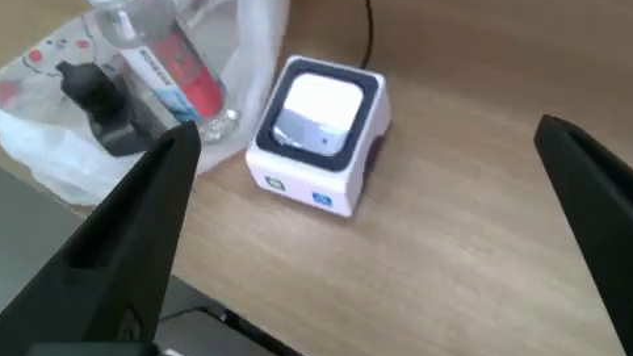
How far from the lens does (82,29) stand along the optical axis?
1.483ft

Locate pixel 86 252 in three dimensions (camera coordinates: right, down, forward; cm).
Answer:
(-4.2, 1.4, 8.1)

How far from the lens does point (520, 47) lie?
439 millimetres

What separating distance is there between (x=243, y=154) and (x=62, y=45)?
0.219m

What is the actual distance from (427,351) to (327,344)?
0.077 metres

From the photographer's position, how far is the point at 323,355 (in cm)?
33.9

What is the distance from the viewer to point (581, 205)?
10.0cm

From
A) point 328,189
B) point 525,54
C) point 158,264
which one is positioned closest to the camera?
point 158,264

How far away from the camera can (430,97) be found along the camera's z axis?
427 mm

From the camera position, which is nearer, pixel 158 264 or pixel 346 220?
pixel 158 264

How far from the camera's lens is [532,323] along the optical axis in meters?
0.323

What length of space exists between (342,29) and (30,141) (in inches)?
12.98

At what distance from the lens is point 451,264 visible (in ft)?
1.154

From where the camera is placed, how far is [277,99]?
14.82 inches

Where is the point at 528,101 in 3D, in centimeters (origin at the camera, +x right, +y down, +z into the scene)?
(20.9, -7.5, 40.7)

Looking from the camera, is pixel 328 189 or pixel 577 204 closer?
pixel 577 204

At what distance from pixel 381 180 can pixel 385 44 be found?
0.170m

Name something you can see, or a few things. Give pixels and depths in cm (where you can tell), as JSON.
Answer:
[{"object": "black pump", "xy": [104, 111], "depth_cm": 34.5}, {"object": "white plastic shopping bag", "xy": [58, 117]}, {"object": "white barcode scanner", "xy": [313, 129], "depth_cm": 35.9}]
